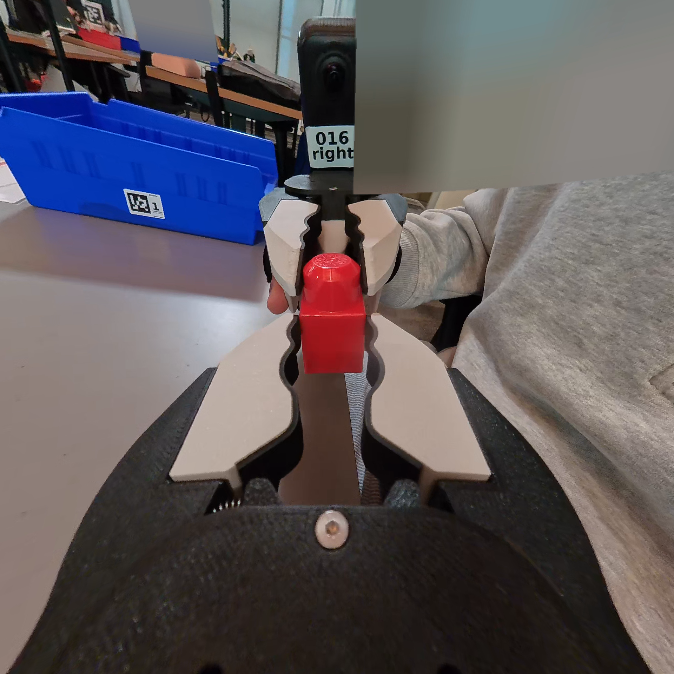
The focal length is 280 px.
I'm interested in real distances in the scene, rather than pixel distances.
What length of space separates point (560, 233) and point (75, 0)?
5.715 metres

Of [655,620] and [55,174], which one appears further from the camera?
[55,174]

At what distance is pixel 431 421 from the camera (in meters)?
0.075

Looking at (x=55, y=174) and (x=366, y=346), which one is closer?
(x=366, y=346)

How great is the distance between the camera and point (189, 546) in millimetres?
48

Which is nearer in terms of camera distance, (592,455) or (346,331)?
(346,331)

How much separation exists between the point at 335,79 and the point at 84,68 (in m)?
4.236

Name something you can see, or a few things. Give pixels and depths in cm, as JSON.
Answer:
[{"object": "blue bin", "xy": [138, 164], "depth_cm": 31.7}, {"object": "grey table", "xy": [109, 346], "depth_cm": 22.1}, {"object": "red brick", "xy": [331, 339], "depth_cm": 13.4}]

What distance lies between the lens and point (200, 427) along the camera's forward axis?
0.073 m

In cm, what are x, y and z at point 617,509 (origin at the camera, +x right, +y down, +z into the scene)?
(15.1, 9.3, 15.2)

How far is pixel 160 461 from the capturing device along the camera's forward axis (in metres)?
0.065

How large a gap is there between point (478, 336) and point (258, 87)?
163.3cm

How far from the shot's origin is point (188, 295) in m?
0.290

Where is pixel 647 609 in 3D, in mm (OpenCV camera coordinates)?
(143, 126, 131)

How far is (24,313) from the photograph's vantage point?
225 mm

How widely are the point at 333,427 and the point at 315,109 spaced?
223mm

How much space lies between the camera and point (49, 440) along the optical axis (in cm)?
16.4

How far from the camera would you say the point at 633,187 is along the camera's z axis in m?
0.164
